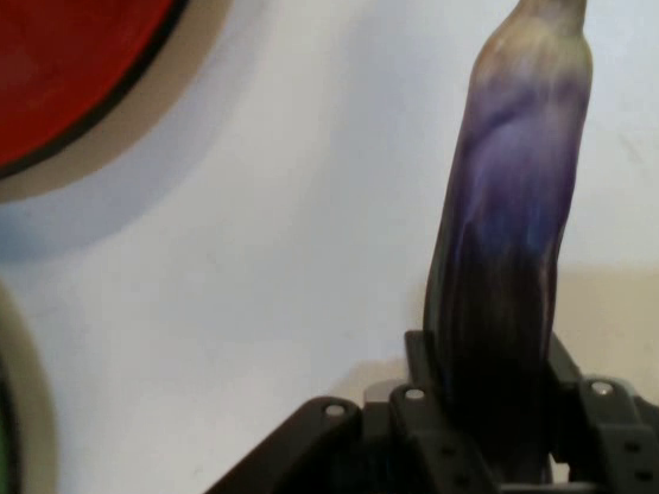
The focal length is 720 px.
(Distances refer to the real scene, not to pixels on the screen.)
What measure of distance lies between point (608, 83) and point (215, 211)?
0.488 feet

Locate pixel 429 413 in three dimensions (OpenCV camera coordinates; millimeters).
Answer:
(18, 30, 127)

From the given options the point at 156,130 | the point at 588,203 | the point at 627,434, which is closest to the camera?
the point at 627,434

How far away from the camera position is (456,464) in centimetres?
10.7

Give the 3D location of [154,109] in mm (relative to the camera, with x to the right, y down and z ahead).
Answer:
(-67, -53, 281)

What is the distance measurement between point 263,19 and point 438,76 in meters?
0.07

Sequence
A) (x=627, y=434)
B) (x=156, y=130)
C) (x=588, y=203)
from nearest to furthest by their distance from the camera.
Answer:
(x=627, y=434)
(x=588, y=203)
(x=156, y=130)

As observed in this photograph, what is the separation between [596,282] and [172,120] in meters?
0.17

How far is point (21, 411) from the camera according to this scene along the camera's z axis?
0.31 m

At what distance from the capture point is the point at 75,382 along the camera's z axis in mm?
300

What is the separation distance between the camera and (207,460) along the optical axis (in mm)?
290

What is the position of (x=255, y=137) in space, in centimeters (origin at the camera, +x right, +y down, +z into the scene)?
(-2.8, -4.2, 27.2)

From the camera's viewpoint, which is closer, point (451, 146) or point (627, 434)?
point (627, 434)

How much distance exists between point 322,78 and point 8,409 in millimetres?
169

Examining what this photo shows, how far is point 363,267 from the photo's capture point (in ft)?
0.87

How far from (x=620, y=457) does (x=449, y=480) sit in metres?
0.03

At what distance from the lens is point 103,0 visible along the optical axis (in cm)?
27.9

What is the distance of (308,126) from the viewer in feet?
0.88

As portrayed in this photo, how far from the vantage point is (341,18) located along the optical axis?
26.0 centimetres

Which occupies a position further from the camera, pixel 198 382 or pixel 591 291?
pixel 198 382

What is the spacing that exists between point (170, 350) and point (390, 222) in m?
0.10

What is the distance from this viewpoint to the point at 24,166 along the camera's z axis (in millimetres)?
261
